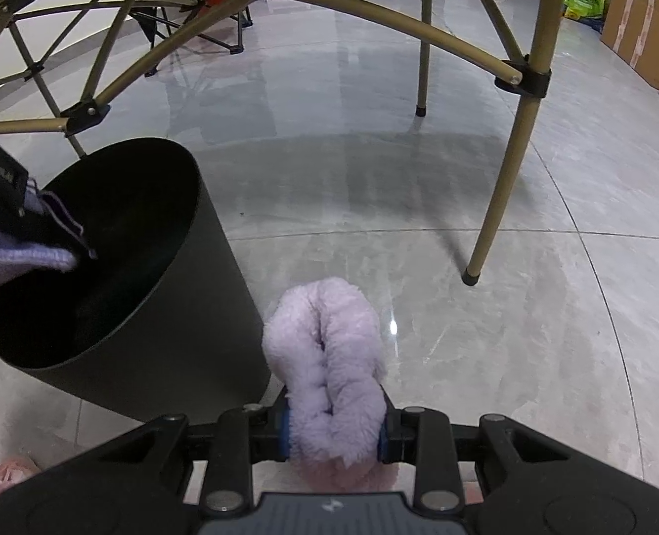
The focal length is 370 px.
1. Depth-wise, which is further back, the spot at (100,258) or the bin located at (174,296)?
spot at (100,258)
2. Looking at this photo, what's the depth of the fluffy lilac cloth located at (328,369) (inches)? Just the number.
4.6
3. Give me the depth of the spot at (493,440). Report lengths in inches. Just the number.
2.8
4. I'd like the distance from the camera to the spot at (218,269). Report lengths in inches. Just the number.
10.0
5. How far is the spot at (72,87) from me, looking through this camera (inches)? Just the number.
46.4
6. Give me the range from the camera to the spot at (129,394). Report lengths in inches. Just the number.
8.9
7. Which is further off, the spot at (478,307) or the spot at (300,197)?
spot at (300,197)
